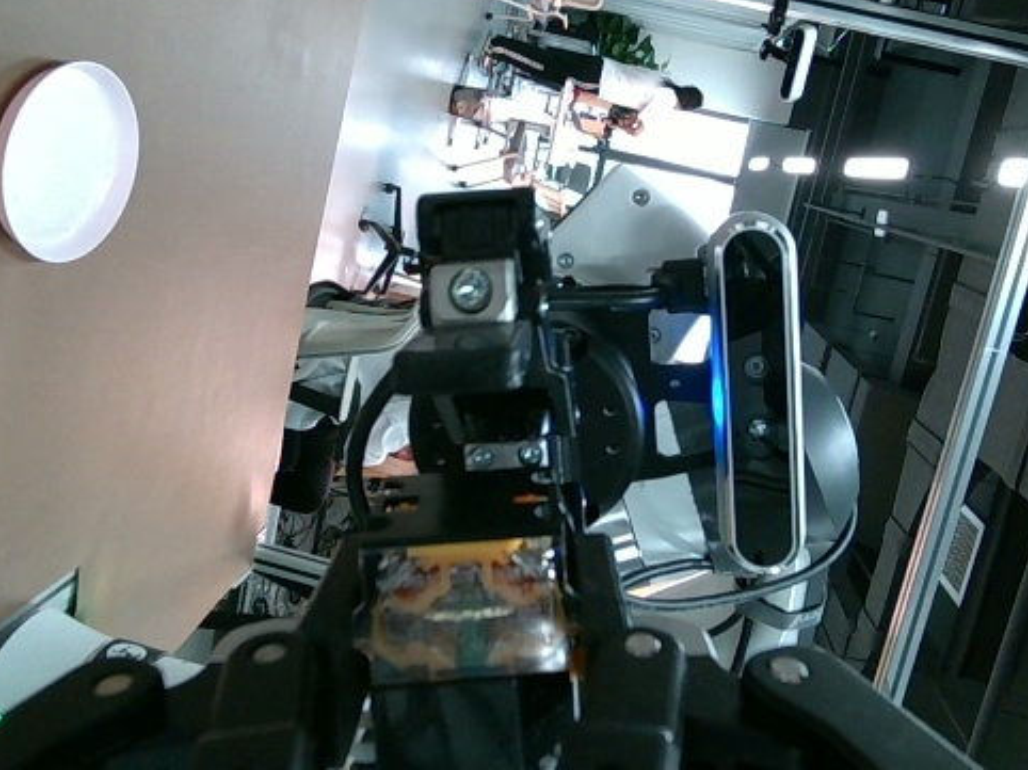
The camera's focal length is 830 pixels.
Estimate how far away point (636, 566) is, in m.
0.286
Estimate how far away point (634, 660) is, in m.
0.112
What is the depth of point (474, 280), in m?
0.175
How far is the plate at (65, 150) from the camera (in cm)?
78.3
